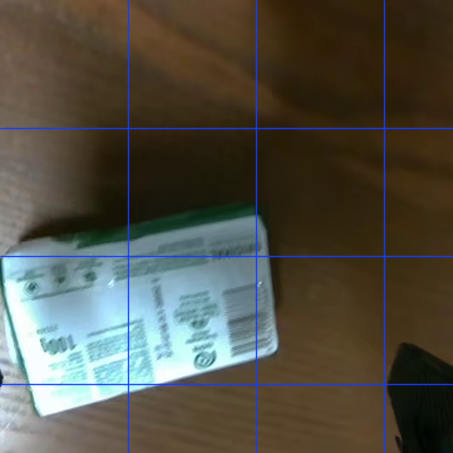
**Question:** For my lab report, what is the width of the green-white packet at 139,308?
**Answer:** Around 5.6 cm

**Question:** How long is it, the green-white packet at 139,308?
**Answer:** Around 8.9 cm

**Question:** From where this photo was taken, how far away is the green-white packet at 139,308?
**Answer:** Around 13.4 cm

